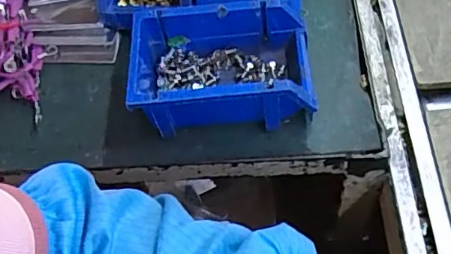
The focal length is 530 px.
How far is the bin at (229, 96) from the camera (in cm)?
49.6
